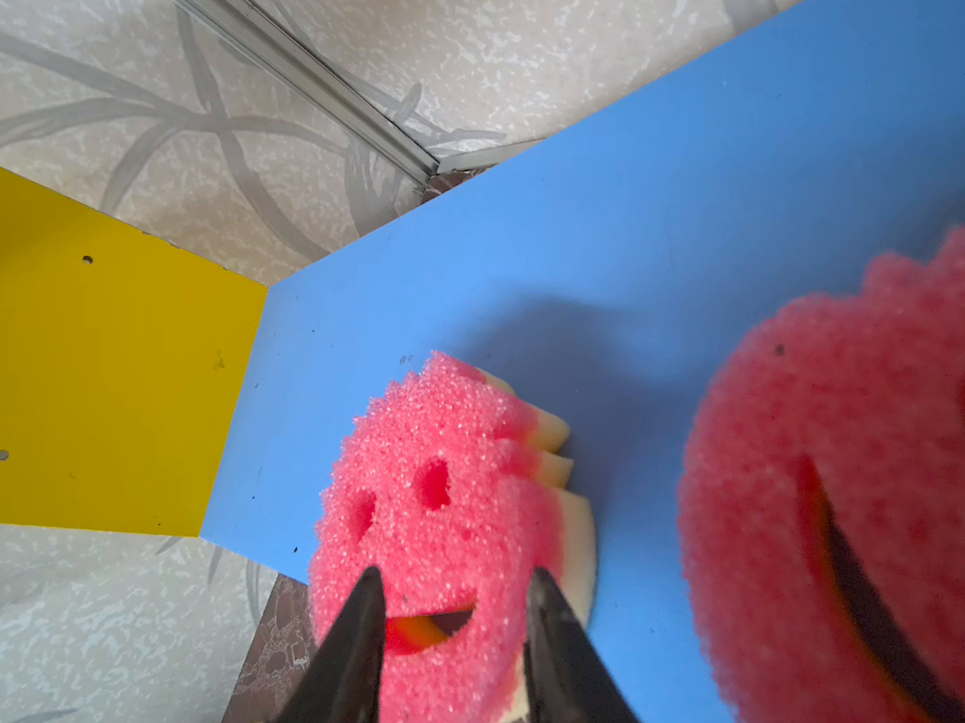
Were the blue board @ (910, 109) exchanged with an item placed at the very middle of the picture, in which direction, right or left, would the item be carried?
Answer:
right
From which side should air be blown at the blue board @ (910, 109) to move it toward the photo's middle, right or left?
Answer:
right
